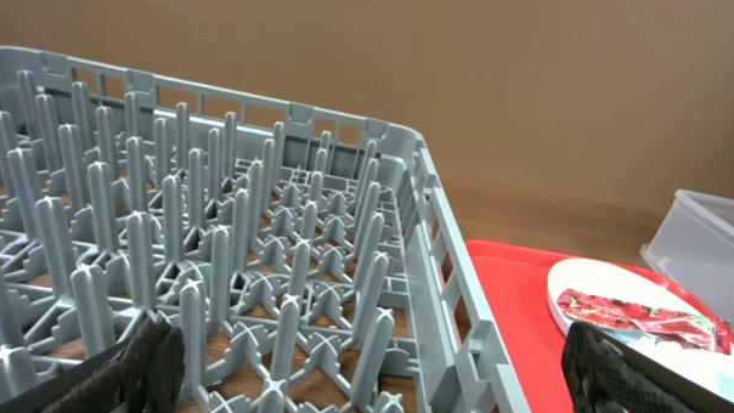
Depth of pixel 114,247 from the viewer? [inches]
The depth is 12.5 inches.

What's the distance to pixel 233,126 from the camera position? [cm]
It's 44.1 centimeters away.

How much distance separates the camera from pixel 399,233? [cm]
Depth: 43.4 centimeters.

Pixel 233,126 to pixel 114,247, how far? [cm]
Best guess: 18.1 centimeters.

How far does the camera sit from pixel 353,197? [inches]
It's roughly 19.1 inches from the lens.

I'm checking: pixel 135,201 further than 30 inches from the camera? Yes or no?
no

